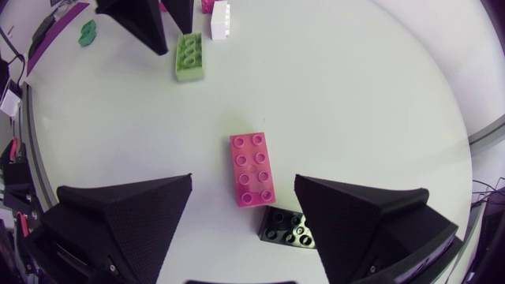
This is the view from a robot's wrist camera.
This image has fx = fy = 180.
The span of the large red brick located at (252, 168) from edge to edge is 3.1 centimetres.
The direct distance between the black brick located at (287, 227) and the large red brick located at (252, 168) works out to 5.9 centimetres.
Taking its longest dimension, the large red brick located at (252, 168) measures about 6.2 centimetres.
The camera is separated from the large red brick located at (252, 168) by 14.9 centimetres.
